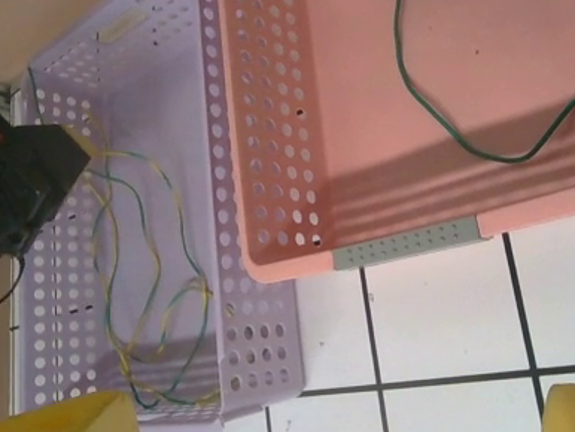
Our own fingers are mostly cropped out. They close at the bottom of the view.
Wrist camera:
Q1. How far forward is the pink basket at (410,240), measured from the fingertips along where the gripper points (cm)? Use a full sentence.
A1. The approach-axis offset between the TCP and the pink basket at (410,240) is 16.7 cm.

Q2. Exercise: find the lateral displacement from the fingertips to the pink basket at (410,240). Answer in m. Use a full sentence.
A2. Lining my fingers up with the pink basket at (410,240) takes a sideways move of 0.036 m right.

